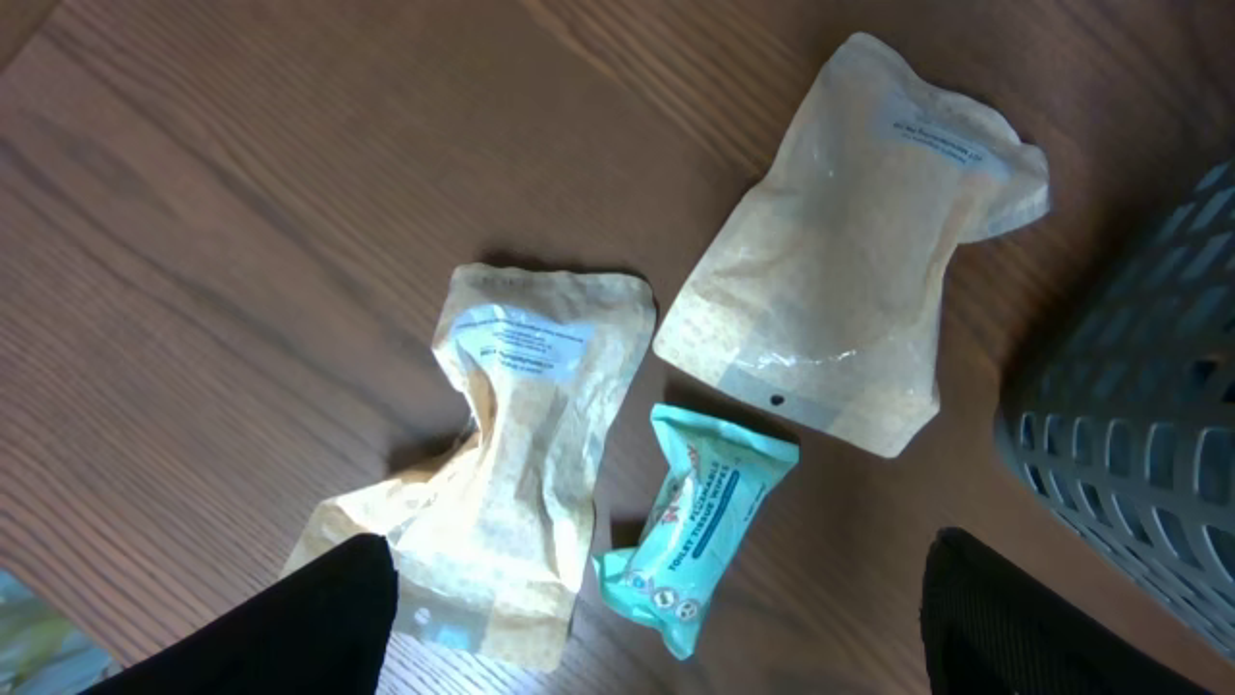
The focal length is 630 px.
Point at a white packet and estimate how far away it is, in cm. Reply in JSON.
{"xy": [907, 176], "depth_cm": 32.0}
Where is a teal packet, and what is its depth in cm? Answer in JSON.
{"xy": [730, 462], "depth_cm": 32.6}
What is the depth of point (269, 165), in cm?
37.0
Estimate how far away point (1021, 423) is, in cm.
32.4
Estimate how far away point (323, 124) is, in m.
0.370
